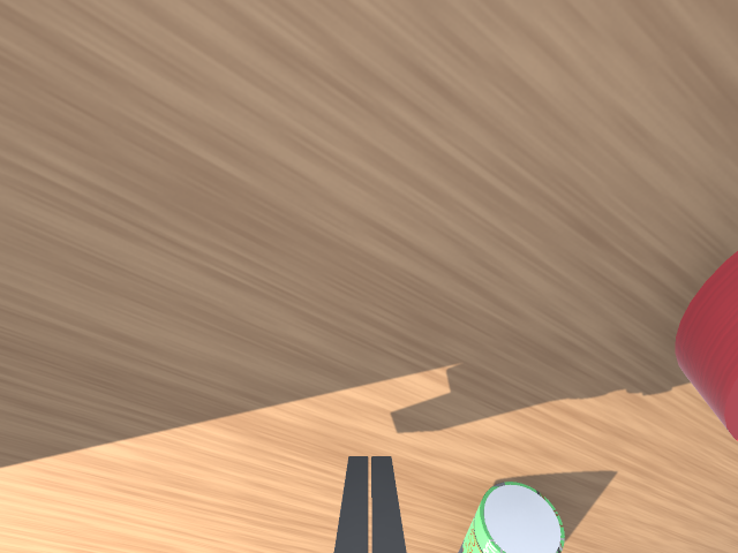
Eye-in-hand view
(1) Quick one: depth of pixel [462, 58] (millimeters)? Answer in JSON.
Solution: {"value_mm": 73}
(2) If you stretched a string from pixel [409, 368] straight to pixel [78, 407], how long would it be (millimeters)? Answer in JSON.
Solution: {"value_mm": 85}
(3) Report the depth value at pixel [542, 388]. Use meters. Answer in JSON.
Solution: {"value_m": 0.125}
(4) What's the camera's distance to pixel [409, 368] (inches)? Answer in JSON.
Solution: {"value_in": 4.6}
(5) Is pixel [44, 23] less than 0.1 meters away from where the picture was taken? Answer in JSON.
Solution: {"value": true}
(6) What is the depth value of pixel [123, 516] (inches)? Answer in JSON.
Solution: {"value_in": 6.0}
